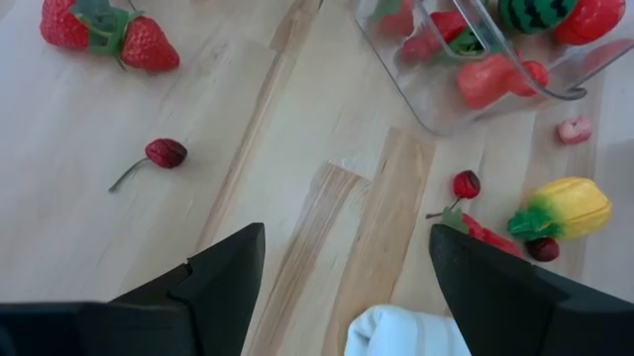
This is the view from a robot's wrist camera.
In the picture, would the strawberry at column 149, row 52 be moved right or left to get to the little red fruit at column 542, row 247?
Right.
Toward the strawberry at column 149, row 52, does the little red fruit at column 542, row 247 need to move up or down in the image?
Up.
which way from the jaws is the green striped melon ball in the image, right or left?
Right.
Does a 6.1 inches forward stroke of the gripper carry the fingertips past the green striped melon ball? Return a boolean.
False
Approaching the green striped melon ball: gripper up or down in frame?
Up.
